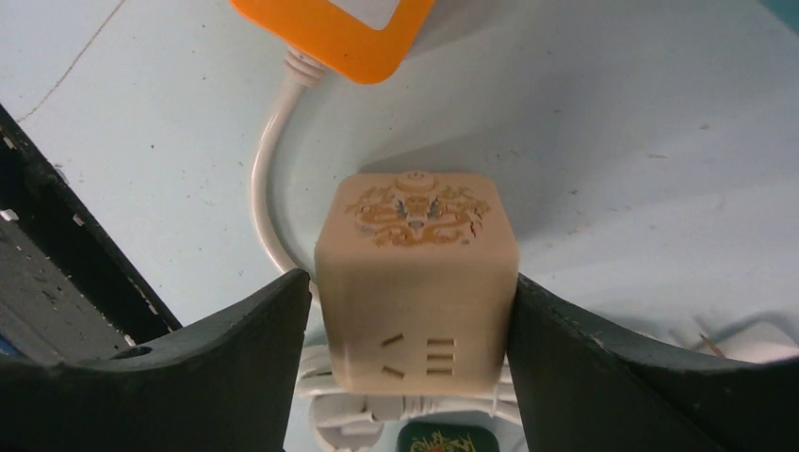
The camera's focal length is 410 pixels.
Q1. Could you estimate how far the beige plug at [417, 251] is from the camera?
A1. 4.2 inches or so.

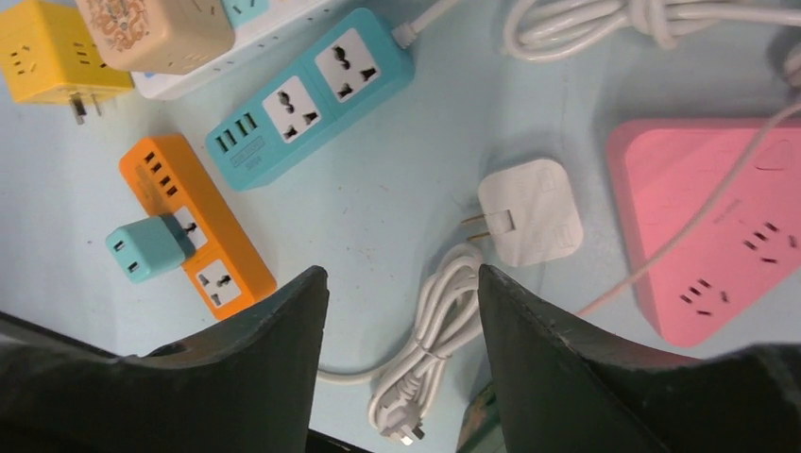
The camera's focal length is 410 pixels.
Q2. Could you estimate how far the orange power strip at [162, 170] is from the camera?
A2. 12.5 inches or so.

